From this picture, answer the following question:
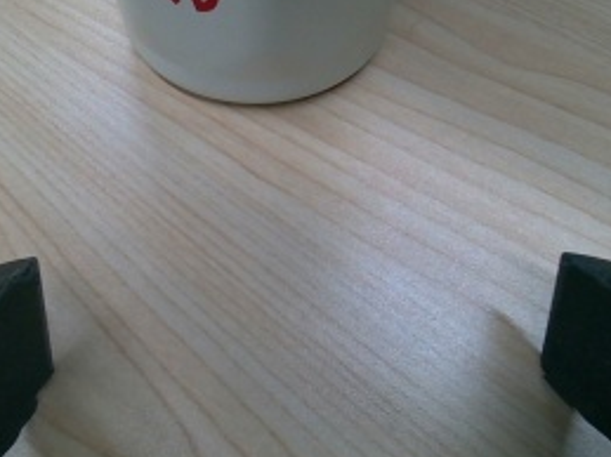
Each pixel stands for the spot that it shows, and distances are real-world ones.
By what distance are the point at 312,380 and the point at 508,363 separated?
36 mm

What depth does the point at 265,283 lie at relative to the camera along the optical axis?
0.100 metres

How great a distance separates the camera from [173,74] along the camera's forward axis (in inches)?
4.51

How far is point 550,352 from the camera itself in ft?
0.286

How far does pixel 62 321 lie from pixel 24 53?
0.238ft

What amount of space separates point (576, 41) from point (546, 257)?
0.066 m

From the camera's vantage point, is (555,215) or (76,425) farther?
(555,215)

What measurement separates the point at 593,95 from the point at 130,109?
0.110 metres

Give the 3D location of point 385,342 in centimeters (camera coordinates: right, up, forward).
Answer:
(1.5, -2.1, 9.7)

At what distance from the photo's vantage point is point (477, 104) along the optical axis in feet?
0.414

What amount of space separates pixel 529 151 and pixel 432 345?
0.053m

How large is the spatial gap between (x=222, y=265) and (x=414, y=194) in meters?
0.044

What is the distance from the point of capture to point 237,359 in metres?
0.093

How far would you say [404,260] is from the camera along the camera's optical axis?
10.5 centimetres

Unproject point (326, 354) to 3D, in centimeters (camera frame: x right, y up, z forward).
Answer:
(0.4, -2.3, 9.5)

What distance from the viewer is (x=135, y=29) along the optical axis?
11.0 cm

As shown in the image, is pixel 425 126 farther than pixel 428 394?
Yes

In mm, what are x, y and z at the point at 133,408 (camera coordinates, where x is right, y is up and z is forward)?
(-30, -32, 87)

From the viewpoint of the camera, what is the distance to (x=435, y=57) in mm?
132

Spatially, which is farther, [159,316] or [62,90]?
[62,90]

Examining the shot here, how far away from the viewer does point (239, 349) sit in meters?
0.094
